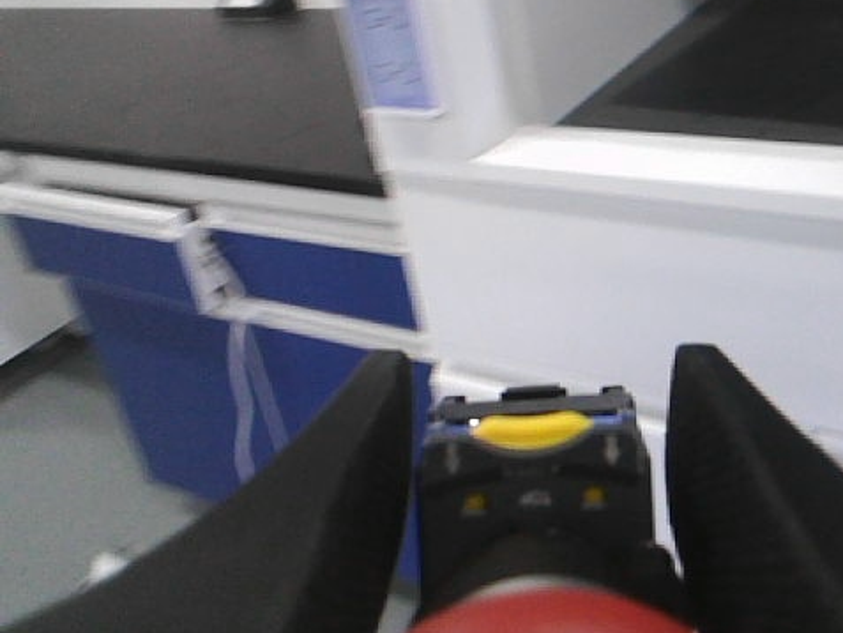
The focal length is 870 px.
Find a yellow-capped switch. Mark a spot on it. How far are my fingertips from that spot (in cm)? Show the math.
Where the fingertips would meet: pixel (544, 406), depth ~ 12.0 cm
Yellow-capped switch: pixel (555, 428), depth ~ 11.4 cm
Ahead = object depth - fingertip depth = 11.4 - 12.0 = -0.6 cm
Right of the fingertips ~ 0.1 cm
Down from the fingertips ~ 0.1 cm
Distance = sqrt(ahead**2 + right**2 + down**2) = sqrt((-0.6)**2 + 0.1**2 + 0.1**2) = 0.6 cm
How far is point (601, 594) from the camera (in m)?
0.08
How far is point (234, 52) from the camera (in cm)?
155.7
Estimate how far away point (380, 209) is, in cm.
97.1
